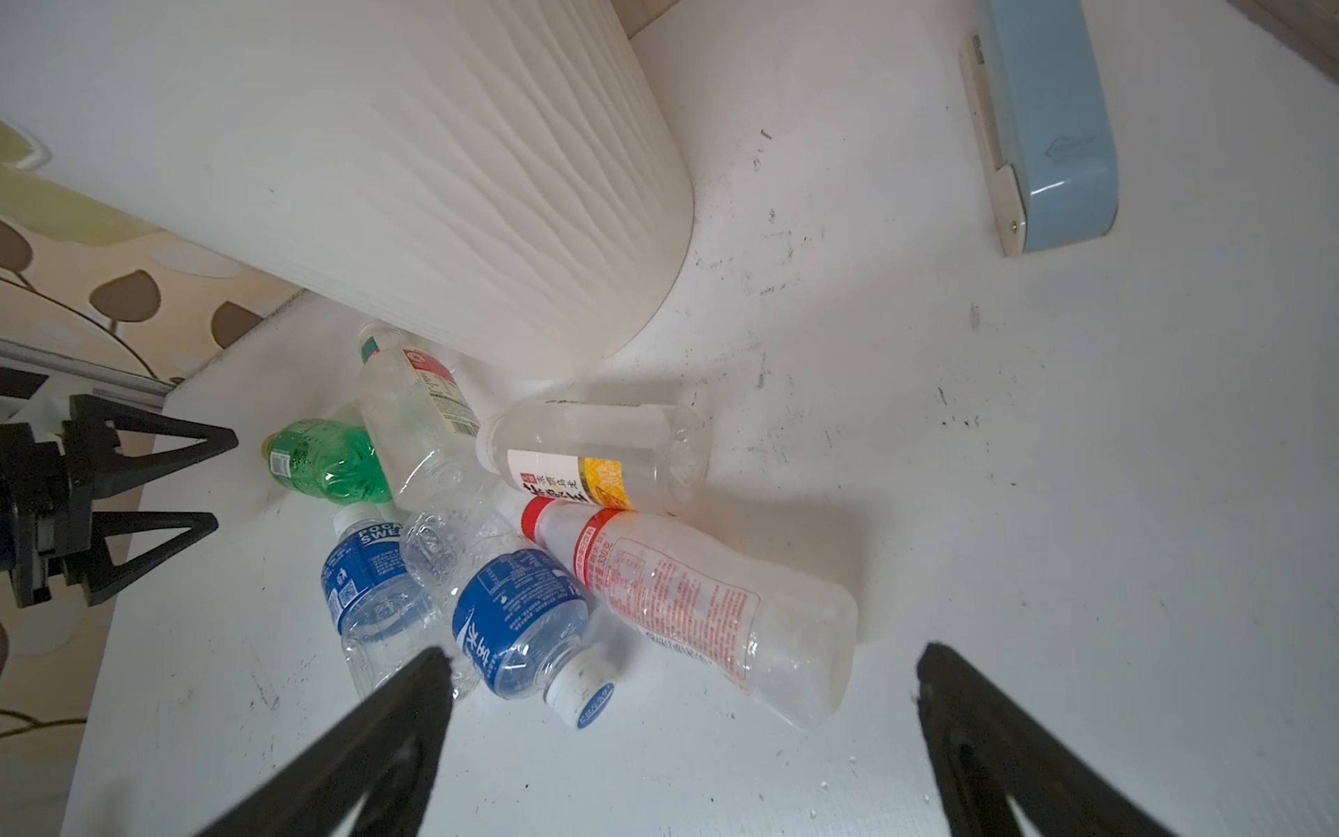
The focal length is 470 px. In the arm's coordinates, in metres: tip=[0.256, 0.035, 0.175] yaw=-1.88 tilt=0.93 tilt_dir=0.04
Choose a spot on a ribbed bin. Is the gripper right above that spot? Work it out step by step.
Ribbed bin: at (434, 182)
Spot straight below the gripper: (791, 640)
Offset right in the image ~ -0.108 m
Offset up in the image ~ 0.164 m
Image right, in the arm's axes = (cos(yaw), sin(yaw)) = (cos(-1.88), sin(-1.88)) = (-0.304, -0.953)
Image up, in the arm's axes = (-sin(yaw), cos(yaw)) = (0.953, -0.304)
Move = offset right * image right + offset up * image up = -0.108 * (-0.304, -0.953) + 0.164 * (0.953, -0.304) = (0.189, 0.053) m
Goal = tip + move = (0.256, 0.035) + (0.189, 0.053) = (0.445, 0.088) m
Distance to move = sqrt(0.189**2 + 0.053**2) = 0.196 m
Lined up (within 0.02 m)? 0.196 >= 0.02, so no
